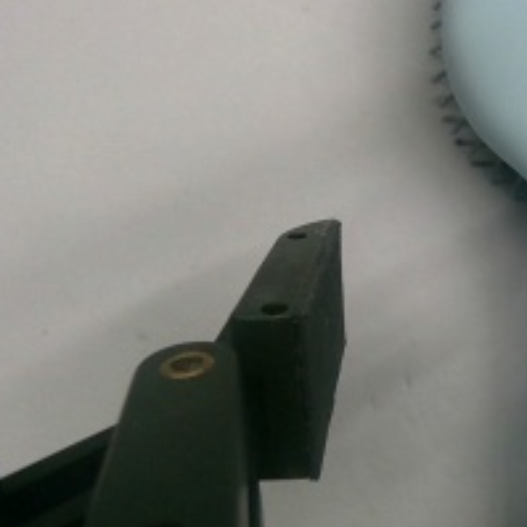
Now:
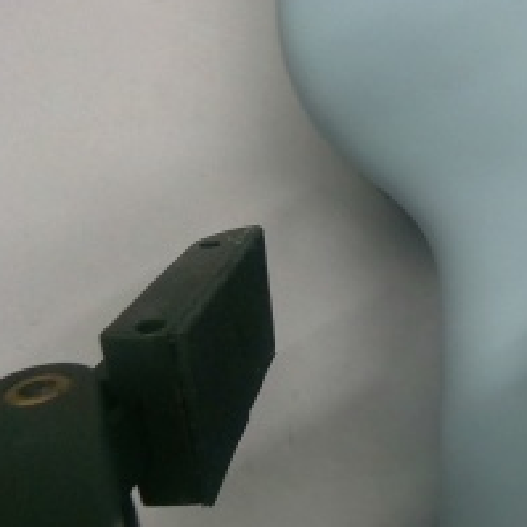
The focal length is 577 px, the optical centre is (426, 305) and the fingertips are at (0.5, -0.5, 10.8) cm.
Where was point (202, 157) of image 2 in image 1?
[338, 140]
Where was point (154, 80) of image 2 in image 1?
[300, 75]
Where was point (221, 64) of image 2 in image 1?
[356, 66]
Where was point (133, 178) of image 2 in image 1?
[279, 154]
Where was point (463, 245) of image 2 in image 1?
out of view
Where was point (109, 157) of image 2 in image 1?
[260, 135]
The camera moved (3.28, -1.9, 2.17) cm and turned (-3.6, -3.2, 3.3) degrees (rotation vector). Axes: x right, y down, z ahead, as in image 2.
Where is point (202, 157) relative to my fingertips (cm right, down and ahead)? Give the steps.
Same point in image 1: (338, 140)
Lens distortion: small
With the camera's turn undone = (338, 140) rotated by (3.6, 3.2, -3.3) degrees = (359, 106)
Parallax in x = 359 - 202 = 157 px
Pixels from centre = 359 - 426 = -67 px
Depth = (focal length * move right - pixels from centre * move ahead) / parallax = (577 * 3.28 - (-67) * 2.17) / 157 = (1892.56 - (-145.39)) / 157 = 2037.95 / 157 = 13.0 cm
Right of the camera = (x - centre x) * depth / focal length = (202 - 426) * 13.0 / 577 = -5.0 cm
Down from the camera = (y - centre y) * depth / focal length = (157 - 305) * 13.0 / 577 = -3.3 cm
From the fingertips = (right, down, depth) - fingertips = (-5.0, -3.3, 13.0) - (0.5, -0.5, 10.8) = (-5.5, -2.8, 2.2) cm
If I closed now, would that point be between the fingertips? no
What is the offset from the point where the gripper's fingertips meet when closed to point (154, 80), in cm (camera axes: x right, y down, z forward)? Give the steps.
Same point in image 1: (300, 75)
Lens distortion: small
With the camera's turn undone = (300, 75) rotated by (3.6, 3.2, -3.3) degrees = (316, 42)
Parallax in x = 316 - 154 = 162 px
Pixels from centre = 316 - 426 = -110 px
Depth = (focal length * move right - pixels from centre * move ahead) / parallax = (577 * 3.28 - (-110) * 2.17) / 162 = (1892.56 - (-238.7)) / 162 = 2131.26 / 162 = 13.2 cm
Right of the camera = (x - centre x) * depth / focal length = (154 - 426) * 13.2 / 577 = -6.2 cm
Down from the camera = (y - centre y) * depth / focal length = (80 - 305) * 13.2 / 577 = -5.1 cm
From the fingertips = (right, down, depth) - fingertips = (-6.2, -5.1, 13.2) - (0.5, -0.5, 10.8) = (-6.7, -4.6, 2.4) cm
If I closed now, would that point be between the fingertips? no
